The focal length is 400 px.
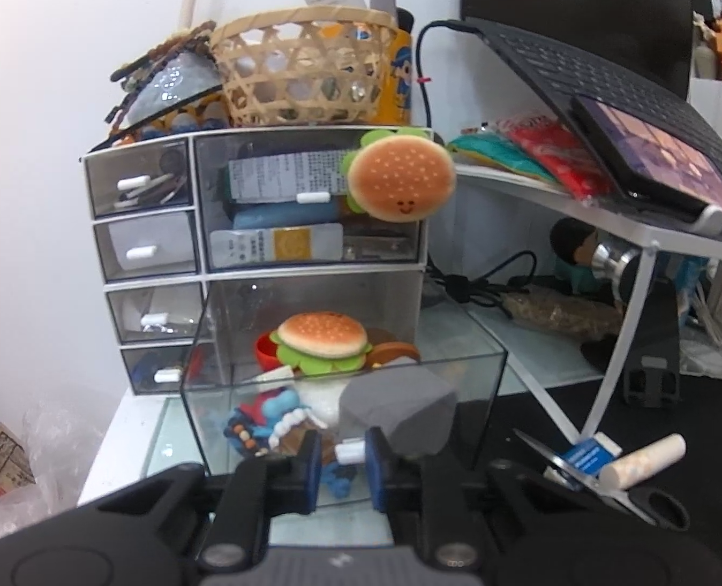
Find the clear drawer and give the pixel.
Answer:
(478,394)

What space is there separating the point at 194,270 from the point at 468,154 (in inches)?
9.94

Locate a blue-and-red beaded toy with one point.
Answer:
(268, 421)

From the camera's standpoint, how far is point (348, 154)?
21.4 centimetres

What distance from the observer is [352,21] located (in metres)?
0.180

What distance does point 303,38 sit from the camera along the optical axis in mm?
181

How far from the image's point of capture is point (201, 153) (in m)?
0.214

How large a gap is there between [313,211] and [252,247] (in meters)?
0.045

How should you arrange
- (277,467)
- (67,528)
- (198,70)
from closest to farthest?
(67,528)
(277,467)
(198,70)

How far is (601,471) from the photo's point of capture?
188mm

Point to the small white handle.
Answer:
[351, 452]

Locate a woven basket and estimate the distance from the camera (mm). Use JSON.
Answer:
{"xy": [301, 68], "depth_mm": 190}

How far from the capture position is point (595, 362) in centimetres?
31.9

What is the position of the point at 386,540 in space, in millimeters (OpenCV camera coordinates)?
(14, 122, 169)

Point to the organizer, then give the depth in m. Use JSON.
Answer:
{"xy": [419, 298], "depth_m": 0.275}

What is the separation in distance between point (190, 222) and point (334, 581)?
226 mm

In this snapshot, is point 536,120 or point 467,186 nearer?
point 536,120

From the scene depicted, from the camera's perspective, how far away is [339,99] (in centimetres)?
20.8

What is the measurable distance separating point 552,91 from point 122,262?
299mm

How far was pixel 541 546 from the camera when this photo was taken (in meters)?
0.054

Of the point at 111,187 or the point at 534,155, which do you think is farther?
the point at 534,155

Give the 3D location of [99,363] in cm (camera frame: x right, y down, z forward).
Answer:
(-31.8, 7.7, 40.0)

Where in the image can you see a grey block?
(397, 413)
